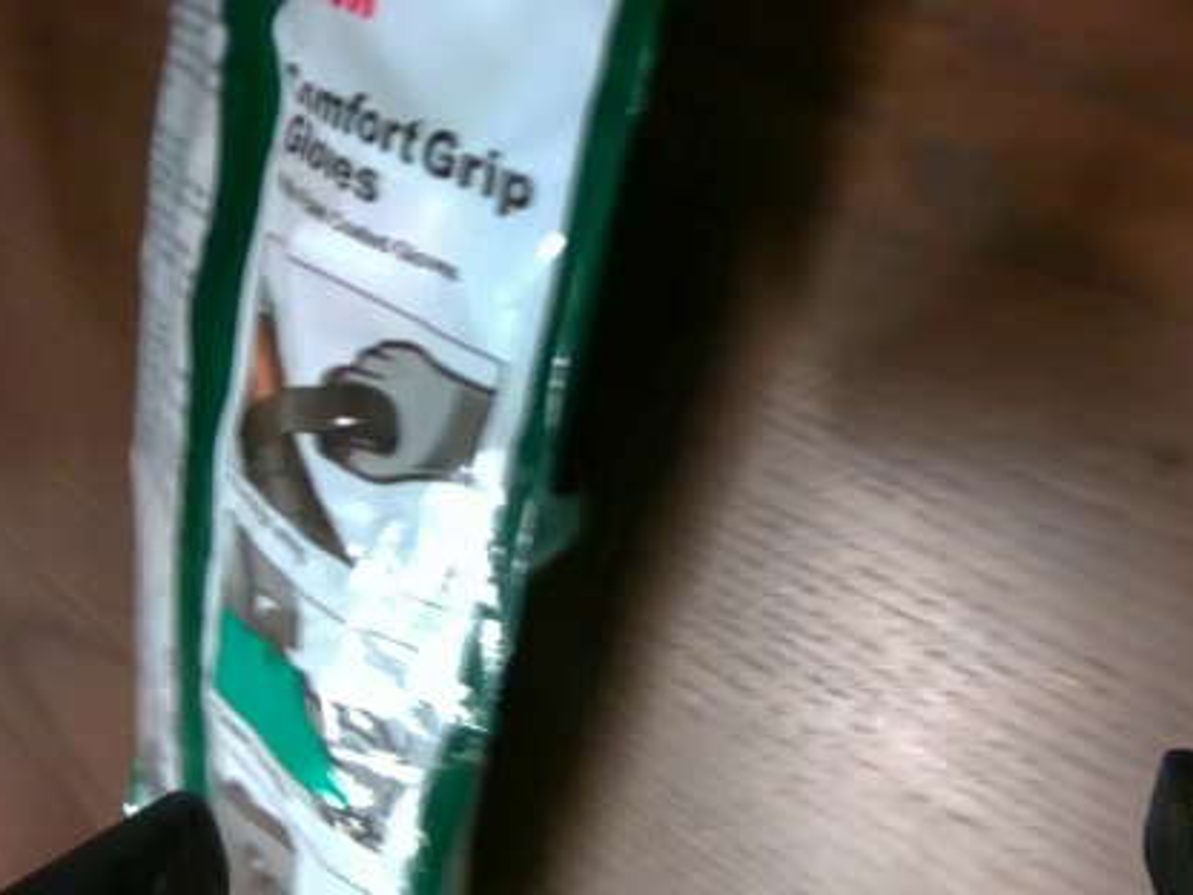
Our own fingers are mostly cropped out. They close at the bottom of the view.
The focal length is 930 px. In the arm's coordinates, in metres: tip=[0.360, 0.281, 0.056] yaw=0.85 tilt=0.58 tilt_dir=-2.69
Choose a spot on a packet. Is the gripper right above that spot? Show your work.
Packet: at (388, 153)
Going straight down, the gripper lands at: (874, 655)
Error right in the picture ≈ -0.051 m
Error up in the picture ≈ 0.073 m
Picture right, in the arm's axes = (cos(yaw), sin(yaw)) = (cos(0.85), sin(0.85)) = (0.660, 0.751)
Picture up, in the arm's axes = (-sin(yaw), cos(yaw)) = (-0.751, 0.660)
Move = error right * picture right + error up * picture up = -0.051 * (0.660, 0.751) + 0.073 * (-0.751, 0.660) = (-0.088, 0.010) m
New position = tip + move = (0.360, 0.281) + (-0.088, 0.010) = (0.272, 0.291) m
Length of the move = sqrt((-0.088)^2 + 0.010^2) = 0.089 m
Lined up (within 0.02 m)? 0.089 >= 0.02, so no
